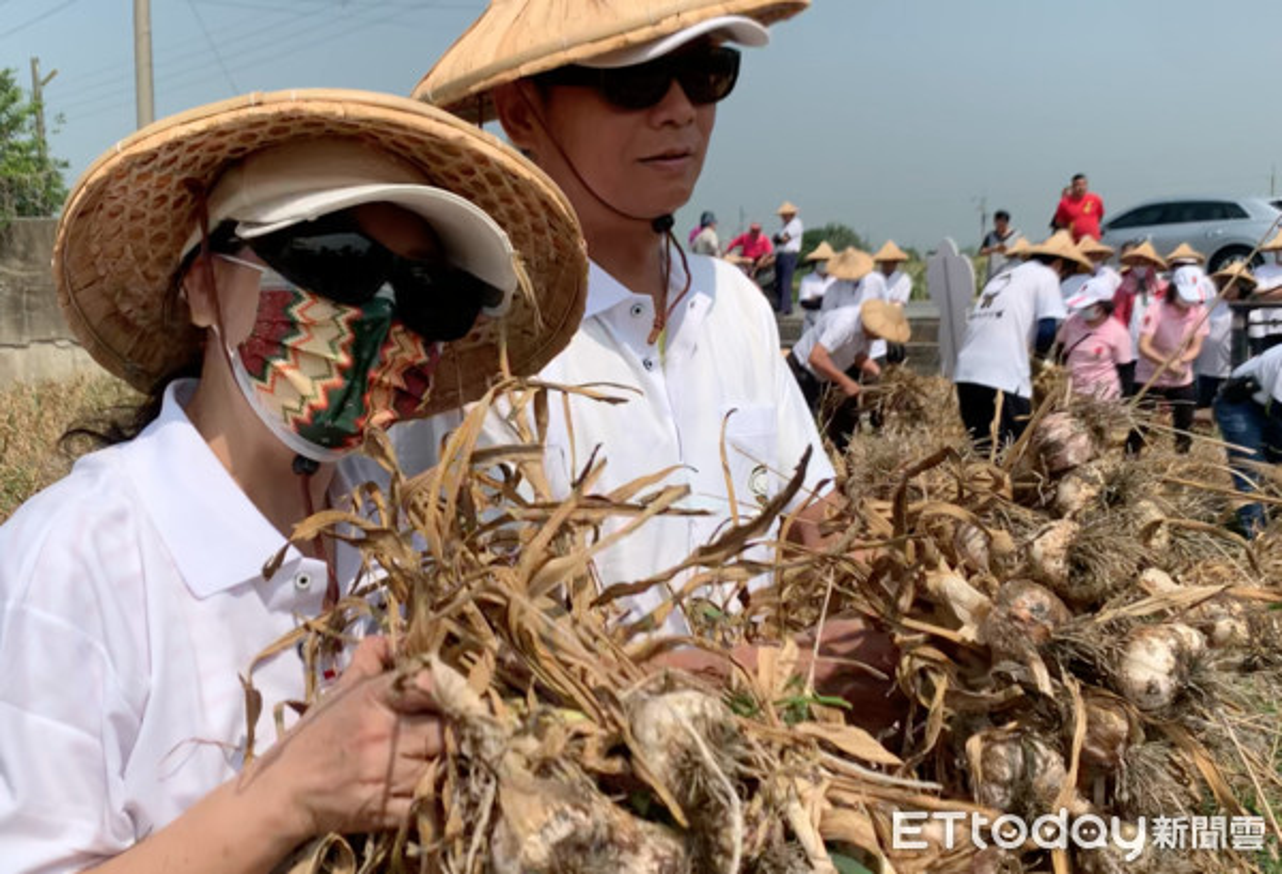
- Figure out the length of the woven straw hat at column 212, row 137.
- It measures roughly 0.36 m.
- Estimate the distance that separates the white collared shirt at column 669, row 415 and the woven straw hat at column 212, row 137.
- It's about 0.55 m.
- How far from the camera would you say the patterned face mask is?
- It's 1.27 m away.
- How much distance separates the camera from the woven straw hat at column 212, row 137?
- About 1.25 m from the camera.
